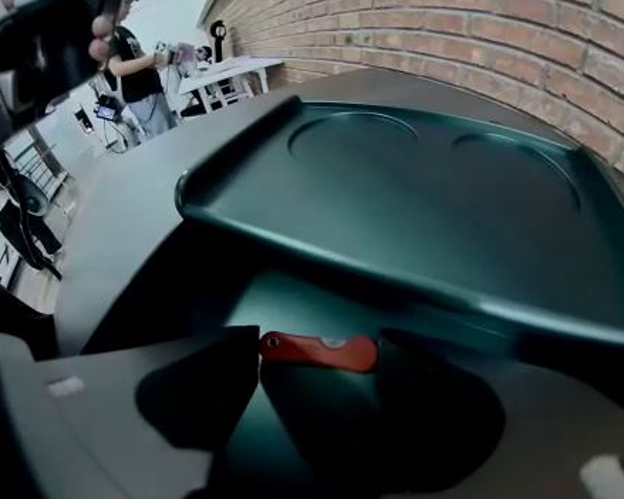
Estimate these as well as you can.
The surface at (454, 205) — depth? Use millimeters. A rough figure will do. -> Somewhere near 80 millimeters.
I need to know: is the red utility knife at (330, 353) over 200 millimeters from the camera? -> Nope.
The surface at (169, 140) — depth? Use millimeters. A rough figure will do. -> About 359 millimeters from the camera.
Say the depth of the surface at (466, 258). Use millimeters. A rough figure will do. -> Looks like 66 millimeters.
Judge whether the surface at (357, 122) lies more than 200 millimeters away from the camera. -> Nope.
I'd like the distance from the camera to the surface at (321, 262). Use millimeters. A rough figure will do. -> Roughly 78 millimeters.
